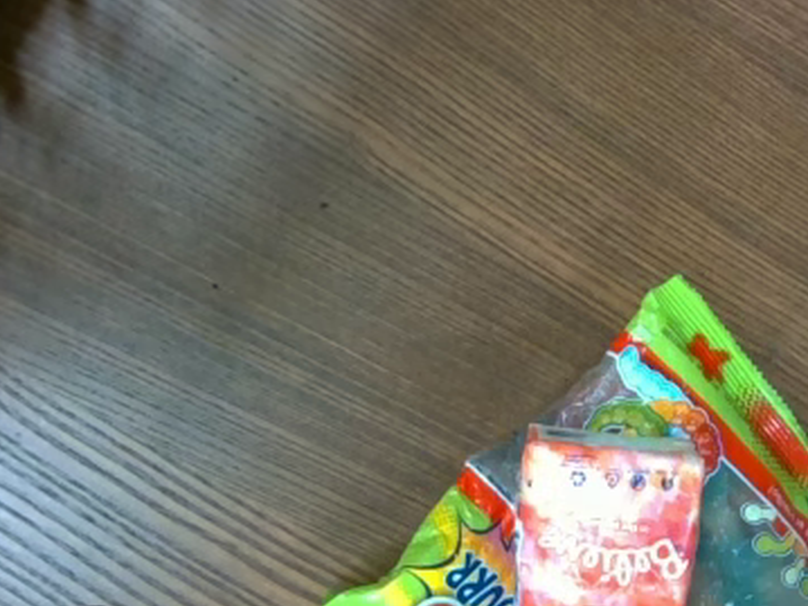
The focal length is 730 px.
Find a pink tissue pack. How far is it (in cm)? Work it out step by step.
Location: (611, 548)
Endpoints: (516, 545), (692, 563)
Size in the image = √((692 − 516)² + (563 − 545)²) = 177 px
Real size ≈ 5.1 cm
Distance = focal length × real size ÷ size in the image = 730 × 5.1 ÷ 177 = 21.0 cm
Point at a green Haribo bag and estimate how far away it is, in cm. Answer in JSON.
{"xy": [764, 541], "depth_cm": 23.7}
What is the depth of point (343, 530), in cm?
26.1
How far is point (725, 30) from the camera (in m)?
0.246
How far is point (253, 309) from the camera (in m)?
0.248
